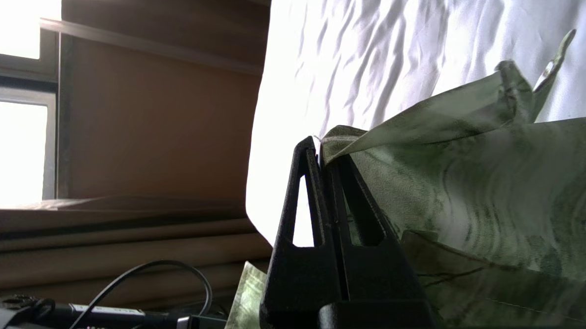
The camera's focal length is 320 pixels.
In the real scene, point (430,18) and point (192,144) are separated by 1.236m, point to point.
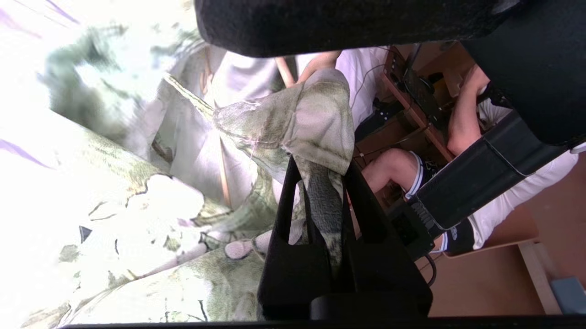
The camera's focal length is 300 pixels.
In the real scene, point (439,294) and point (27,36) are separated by 1.527m, point to point.
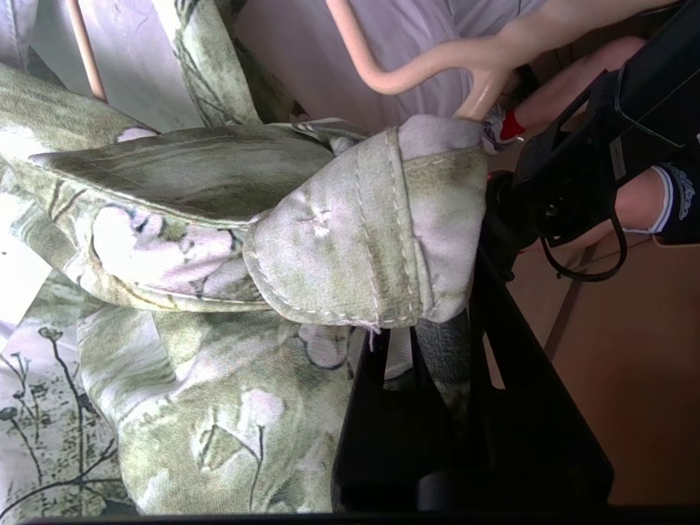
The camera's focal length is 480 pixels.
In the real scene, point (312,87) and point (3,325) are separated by 0.290m, point to point.
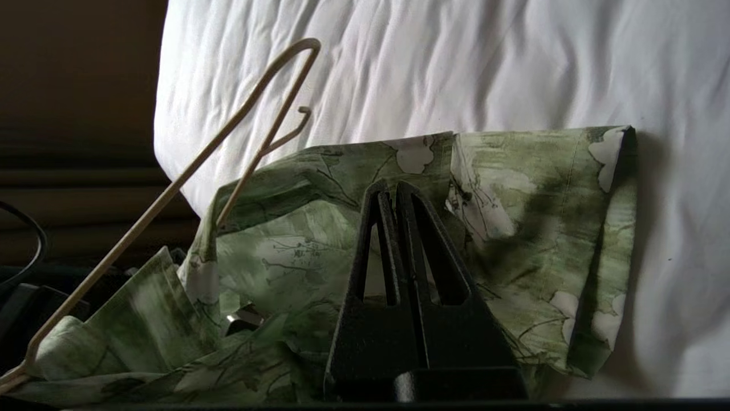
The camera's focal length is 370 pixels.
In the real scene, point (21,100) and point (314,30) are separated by 1.234m, point to point.
